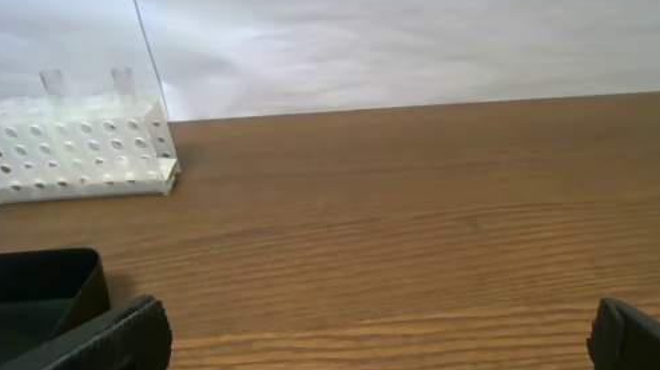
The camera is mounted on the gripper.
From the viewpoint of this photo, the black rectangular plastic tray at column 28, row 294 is 0.325 m away.
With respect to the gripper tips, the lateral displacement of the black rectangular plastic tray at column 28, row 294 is 0.275 m left.
